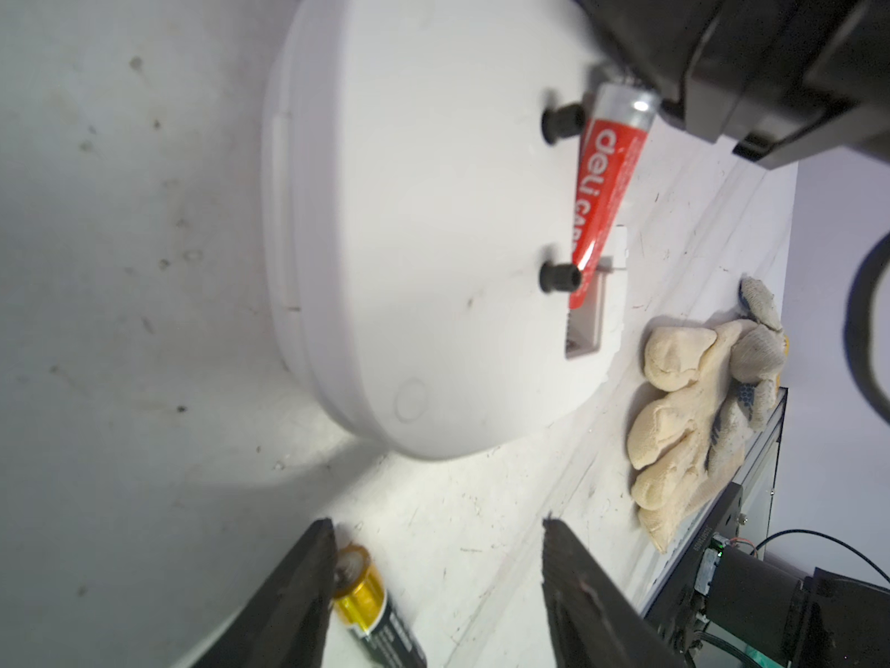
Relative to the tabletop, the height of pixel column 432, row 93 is 4 centimeters.
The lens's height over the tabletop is 9 centimeters.
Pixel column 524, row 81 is 4 centimeters above the tabletop.
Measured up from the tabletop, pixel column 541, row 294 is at 4 centimeters.
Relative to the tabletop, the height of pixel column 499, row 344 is 4 centimeters.
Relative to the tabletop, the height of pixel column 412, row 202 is 4 centimeters.
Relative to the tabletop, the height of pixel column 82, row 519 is 0 centimeters.
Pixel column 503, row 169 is 4 centimeters above the tabletop.
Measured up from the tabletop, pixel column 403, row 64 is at 4 centimeters.
